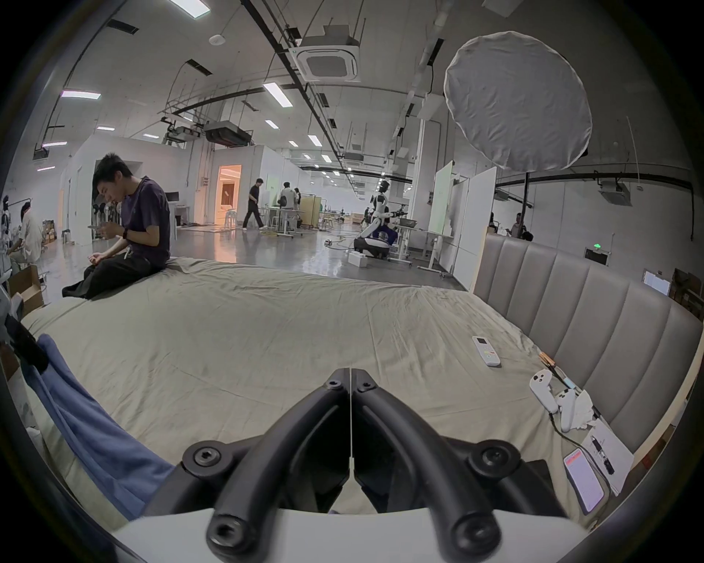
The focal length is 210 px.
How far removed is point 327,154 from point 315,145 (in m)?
0.57

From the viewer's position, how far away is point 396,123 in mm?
5474

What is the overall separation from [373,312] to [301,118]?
7.64 meters

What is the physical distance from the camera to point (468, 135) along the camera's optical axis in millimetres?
905

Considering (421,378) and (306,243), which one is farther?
(306,243)

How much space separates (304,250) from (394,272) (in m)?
1.88

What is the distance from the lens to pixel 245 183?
6.00 meters

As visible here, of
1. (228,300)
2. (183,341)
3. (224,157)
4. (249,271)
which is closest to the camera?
(183,341)

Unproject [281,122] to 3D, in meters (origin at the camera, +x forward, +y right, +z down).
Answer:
(5.630, -2.488, -5.583)

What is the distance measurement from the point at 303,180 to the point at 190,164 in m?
4.22

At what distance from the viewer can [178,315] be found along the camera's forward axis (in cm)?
46.8

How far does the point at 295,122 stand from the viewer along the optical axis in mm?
5729

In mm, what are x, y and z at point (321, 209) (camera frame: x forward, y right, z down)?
(6555, -1011, -2399)

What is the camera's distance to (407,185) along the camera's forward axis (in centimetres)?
640.9

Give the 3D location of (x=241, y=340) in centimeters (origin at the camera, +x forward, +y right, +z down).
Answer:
(44.7, -27.0, 14.2)

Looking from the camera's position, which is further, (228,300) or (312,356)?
(228,300)

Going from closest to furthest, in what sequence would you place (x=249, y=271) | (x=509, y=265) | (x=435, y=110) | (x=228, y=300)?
(x=228, y=300)
(x=509, y=265)
(x=249, y=271)
(x=435, y=110)

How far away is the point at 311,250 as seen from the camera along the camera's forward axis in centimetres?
418.1

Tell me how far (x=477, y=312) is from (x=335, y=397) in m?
0.91

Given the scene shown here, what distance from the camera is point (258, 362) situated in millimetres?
391

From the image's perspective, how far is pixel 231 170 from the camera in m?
5.95

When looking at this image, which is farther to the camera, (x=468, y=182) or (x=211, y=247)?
(x=211, y=247)

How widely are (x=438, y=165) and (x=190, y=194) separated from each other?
317.74 inches
